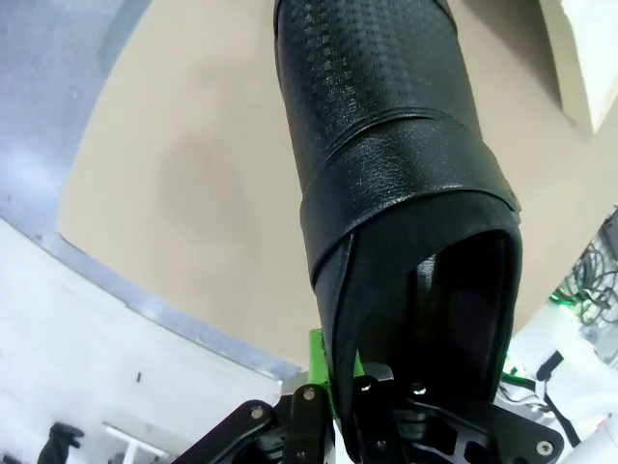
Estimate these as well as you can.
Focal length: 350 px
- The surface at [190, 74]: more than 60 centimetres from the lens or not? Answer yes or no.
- no
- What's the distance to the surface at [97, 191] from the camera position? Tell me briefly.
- Looks like 31.1 centimetres.
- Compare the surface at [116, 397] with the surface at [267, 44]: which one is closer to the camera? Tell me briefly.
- Going with the surface at [267, 44].
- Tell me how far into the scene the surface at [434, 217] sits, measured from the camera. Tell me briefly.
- Its depth is about 8.2 centimetres.
